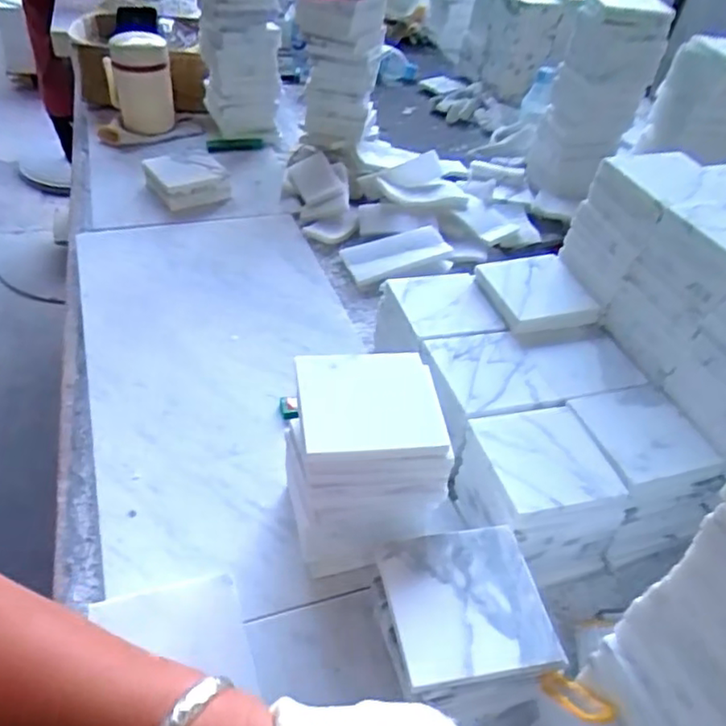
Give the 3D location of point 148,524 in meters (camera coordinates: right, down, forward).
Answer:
(-0.186, 0.140, 0.555)

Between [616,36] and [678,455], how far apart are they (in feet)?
1.940

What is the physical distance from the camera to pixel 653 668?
1.162 feet

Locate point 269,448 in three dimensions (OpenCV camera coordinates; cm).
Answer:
(-9.2, 8.4, 62.9)

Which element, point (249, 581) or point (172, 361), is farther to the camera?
point (172, 361)

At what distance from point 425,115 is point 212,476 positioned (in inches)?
36.11

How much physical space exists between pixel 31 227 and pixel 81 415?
69.14 inches

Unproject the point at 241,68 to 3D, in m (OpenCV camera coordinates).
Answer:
(-0.191, -0.461, 1.003)

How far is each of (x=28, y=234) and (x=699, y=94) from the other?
201.0 cm

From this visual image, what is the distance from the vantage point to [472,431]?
1.823 feet

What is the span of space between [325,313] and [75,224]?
16.34 inches

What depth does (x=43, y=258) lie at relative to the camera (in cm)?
204.7

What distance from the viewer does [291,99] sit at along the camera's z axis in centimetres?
129.4

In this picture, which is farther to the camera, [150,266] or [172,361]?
[150,266]

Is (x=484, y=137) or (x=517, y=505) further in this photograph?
(x=484, y=137)

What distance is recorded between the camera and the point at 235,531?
558 millimetres

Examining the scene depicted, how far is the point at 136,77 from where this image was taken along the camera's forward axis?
101.5 centimetres

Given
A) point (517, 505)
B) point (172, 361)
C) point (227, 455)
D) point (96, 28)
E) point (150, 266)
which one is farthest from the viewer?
point (96, 28)

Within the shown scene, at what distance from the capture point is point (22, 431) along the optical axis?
162.6 cm

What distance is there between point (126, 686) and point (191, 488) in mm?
321

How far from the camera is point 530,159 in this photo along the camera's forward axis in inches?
42.32

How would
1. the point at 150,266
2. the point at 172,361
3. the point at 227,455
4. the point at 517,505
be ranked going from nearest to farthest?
the point at 517,505, the point at 227,455, the point at 172,361, the point at 150,266

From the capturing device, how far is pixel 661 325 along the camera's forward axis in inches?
23.77
